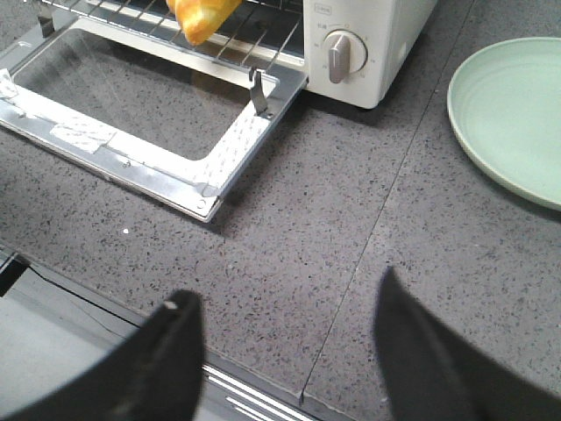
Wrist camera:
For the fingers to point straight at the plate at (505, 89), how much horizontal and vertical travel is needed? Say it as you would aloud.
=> Right twenty centimetres, up three centimetres.
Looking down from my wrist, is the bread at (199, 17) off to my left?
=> Yes.
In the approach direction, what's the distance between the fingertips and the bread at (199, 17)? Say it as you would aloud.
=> Twenty-seven centimetres.
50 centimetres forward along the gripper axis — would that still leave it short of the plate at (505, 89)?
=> No.
